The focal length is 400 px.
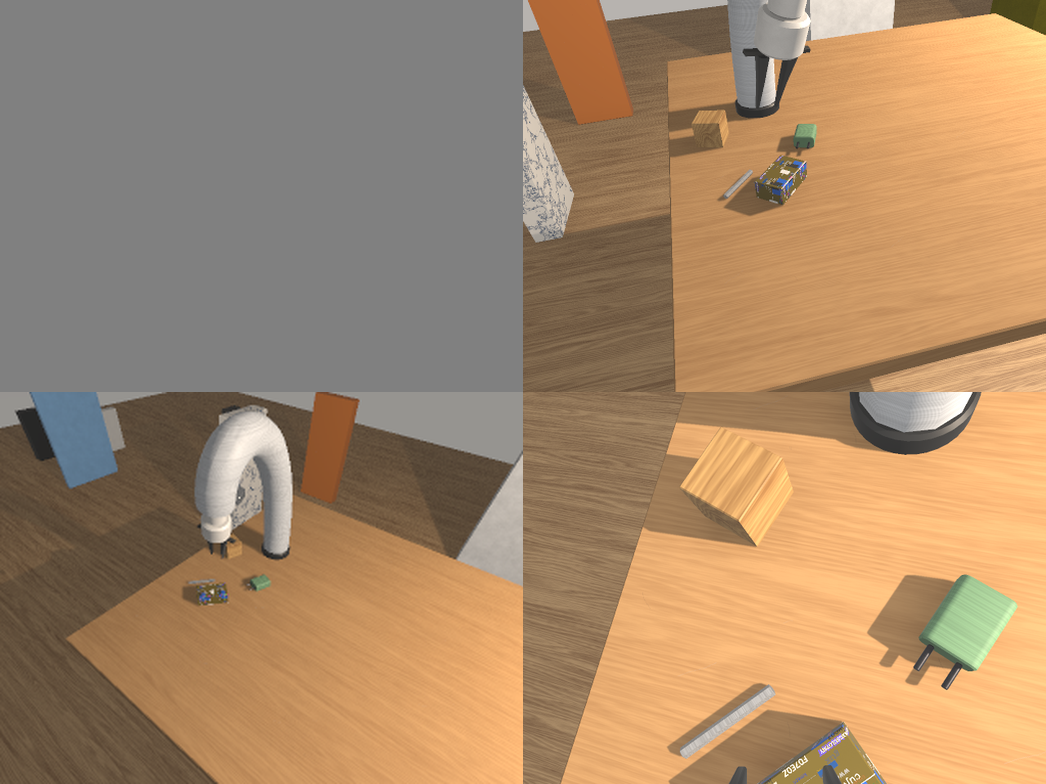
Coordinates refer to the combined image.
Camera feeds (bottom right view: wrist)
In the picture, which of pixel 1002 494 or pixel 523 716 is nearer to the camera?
pixel 1002 494

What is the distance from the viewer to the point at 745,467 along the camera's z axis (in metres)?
0.252

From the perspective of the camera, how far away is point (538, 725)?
1.169 metres

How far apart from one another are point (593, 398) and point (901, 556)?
1.505 meters

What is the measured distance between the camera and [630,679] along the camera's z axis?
0.286 meters

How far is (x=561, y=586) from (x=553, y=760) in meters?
0.511

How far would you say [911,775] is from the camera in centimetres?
24.3

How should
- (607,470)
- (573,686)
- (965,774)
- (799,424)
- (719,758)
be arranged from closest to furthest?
(965,774), (719,758), (799,424), (573,686), (607,470)

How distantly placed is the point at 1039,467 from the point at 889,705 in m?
0.190

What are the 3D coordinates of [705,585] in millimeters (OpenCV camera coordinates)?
(-58, -2, 293)

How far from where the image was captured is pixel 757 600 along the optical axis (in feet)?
0.930

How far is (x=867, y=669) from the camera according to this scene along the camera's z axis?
0.260 meters

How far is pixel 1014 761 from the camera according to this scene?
235 mm

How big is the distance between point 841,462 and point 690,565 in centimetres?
13.6

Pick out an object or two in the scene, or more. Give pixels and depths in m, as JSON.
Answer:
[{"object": "cube", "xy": [739, 485], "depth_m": 0.250}, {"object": "plug", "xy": [966, 625], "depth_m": 0.235}]

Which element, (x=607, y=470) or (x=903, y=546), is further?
(x=607, y=470)

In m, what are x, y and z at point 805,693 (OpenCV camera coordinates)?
(0.014, 0.069, 0.264)

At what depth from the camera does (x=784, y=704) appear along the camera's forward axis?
0.868 ft
